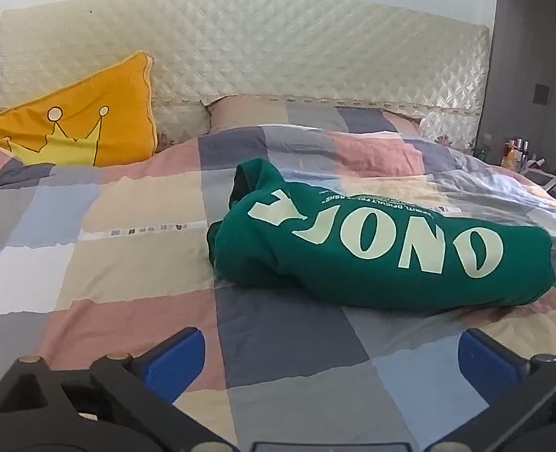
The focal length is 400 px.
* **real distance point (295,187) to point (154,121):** 781 mm
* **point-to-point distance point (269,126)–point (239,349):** 698 mm
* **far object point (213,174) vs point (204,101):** point (204,101)
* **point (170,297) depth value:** 524 mm
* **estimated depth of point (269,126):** 1014 mm
